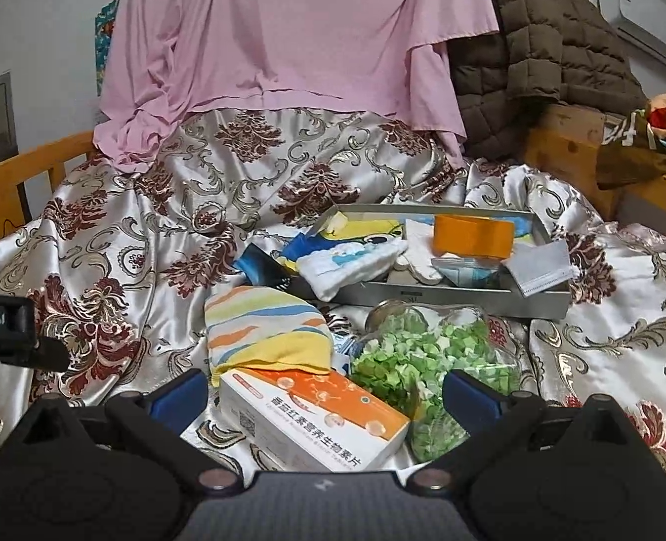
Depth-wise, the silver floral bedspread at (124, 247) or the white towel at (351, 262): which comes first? white towel
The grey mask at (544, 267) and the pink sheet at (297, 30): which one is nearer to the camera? grey mask
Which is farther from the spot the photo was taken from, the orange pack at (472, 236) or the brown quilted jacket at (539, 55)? brown quilted jacket
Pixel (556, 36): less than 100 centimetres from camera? yes
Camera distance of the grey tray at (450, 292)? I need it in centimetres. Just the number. 37.2
